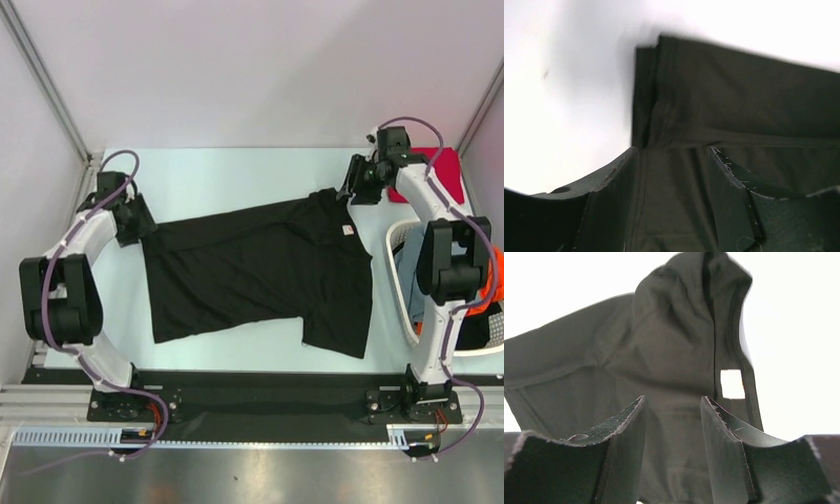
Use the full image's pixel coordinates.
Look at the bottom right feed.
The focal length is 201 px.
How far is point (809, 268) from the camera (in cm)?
18.3
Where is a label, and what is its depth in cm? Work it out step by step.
Location: (733, 384)
Edge pixels: (730, 369), (734, 398)
Apparent size = √((734 − 730)² + (398 − 369)²) = 29 px
True size ≈ 3.6 cm
Depth = focal length × true size ÷ apparent size = 201 × 3.6 ÷ 29 = 25.0 cm
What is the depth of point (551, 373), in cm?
37.8
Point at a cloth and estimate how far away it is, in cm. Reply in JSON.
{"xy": [661, 341], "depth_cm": 25.2}
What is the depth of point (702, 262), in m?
0.21
